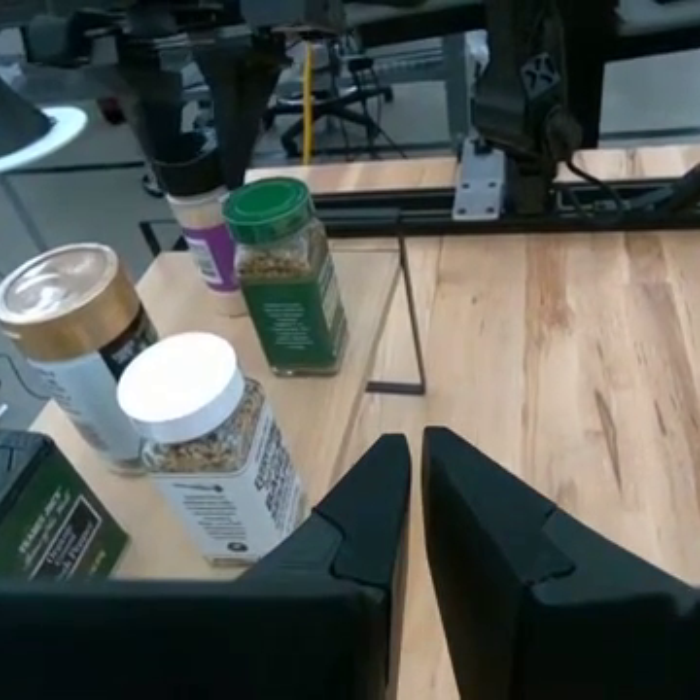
Operator: Swiping the green-lidded jar at (286, 273) away from the gripper: right or left, from the camera's view?
Robot: left
Operator: Which way should the gripper move sideways to bump into the green lid at (269, 210), right or left, from the camera's view?
Robot: left
Operator: If this scene were split into depth-ordered layers for compositing, would the layer for the green-lidded jar at (286, 273) sit below the layer for the white-lidded jar at (195, 407)?
Robot: yes
